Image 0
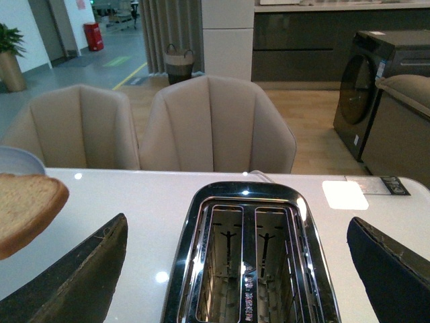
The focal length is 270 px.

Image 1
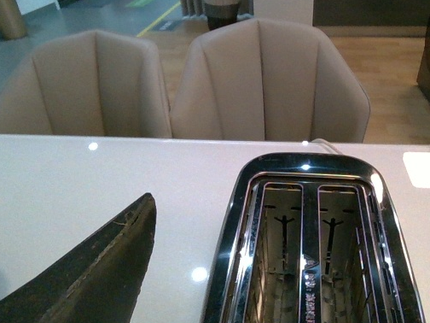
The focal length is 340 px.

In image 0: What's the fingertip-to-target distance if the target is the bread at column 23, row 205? I estimate 22.6 centimeters.
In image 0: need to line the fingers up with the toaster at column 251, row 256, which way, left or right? It's right for the toaster at column 251, row 256.
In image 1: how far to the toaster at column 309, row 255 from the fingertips approx 18.7 centimeters
